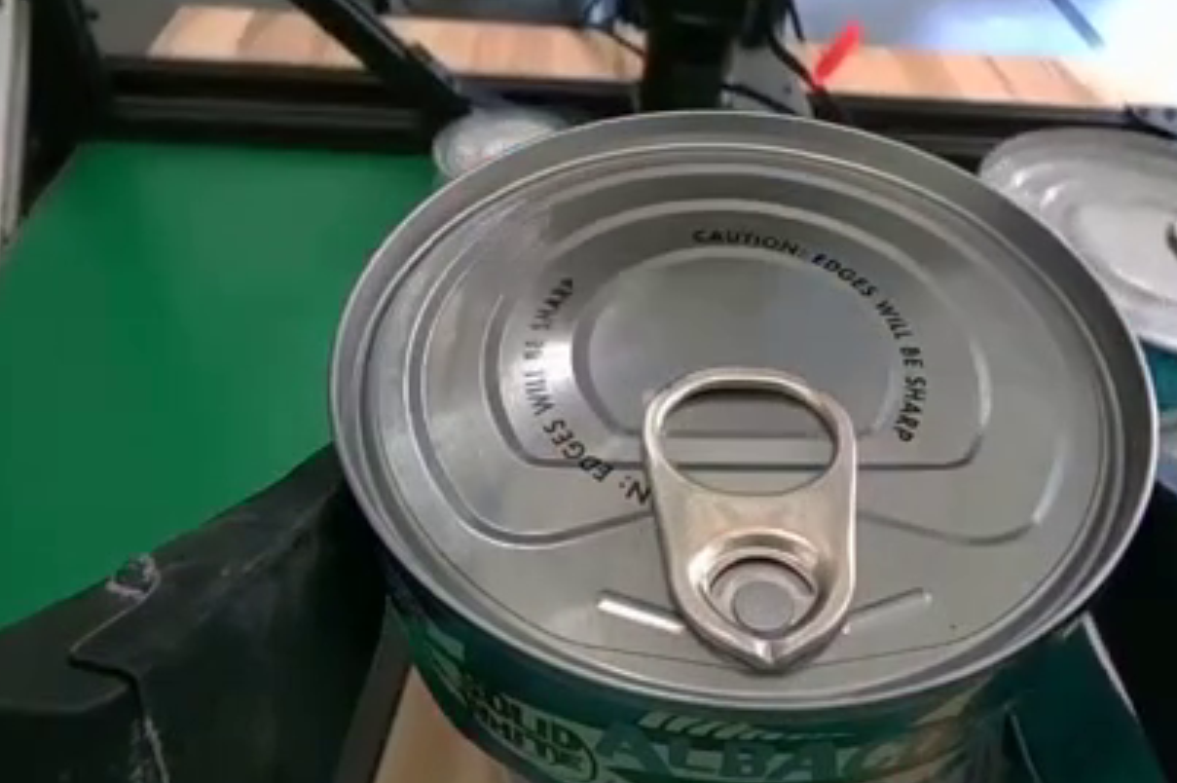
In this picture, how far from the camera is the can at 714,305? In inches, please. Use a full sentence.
In this image, the depth of the can at 714,305 is roughly 4.1 inches.
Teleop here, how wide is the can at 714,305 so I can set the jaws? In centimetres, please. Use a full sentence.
The estimated width of the can at 714,305 is 7.4 centimetres.
